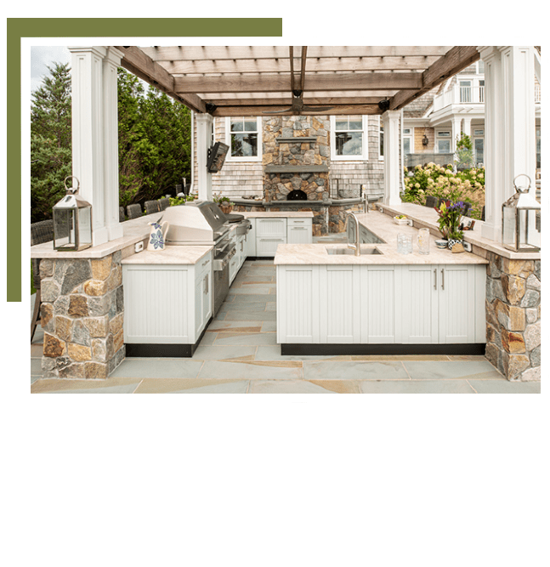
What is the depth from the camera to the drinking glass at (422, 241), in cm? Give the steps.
Edge pixels: (423, 227), (423, 254)
Real span across the view ≈ 22.6 cm
Span in pixels = 254 - 227 = 27 px
Focal length ≈ 570 px
Distance = focal length · real span / span in pixels = 570 · 22.6 / 27 = 477.1 cm
